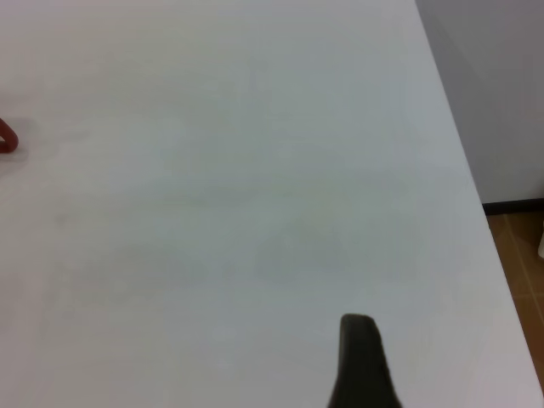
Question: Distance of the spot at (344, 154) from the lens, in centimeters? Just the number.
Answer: 52.7

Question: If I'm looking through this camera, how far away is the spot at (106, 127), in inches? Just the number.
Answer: 21.0

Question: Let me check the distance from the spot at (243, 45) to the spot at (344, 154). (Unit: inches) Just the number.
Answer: 7.3

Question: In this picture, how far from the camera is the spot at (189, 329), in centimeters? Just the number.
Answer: 43.2

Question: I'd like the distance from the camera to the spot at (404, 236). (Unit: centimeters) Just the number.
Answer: 48.2

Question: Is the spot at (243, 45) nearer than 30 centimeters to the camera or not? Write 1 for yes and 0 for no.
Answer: 0

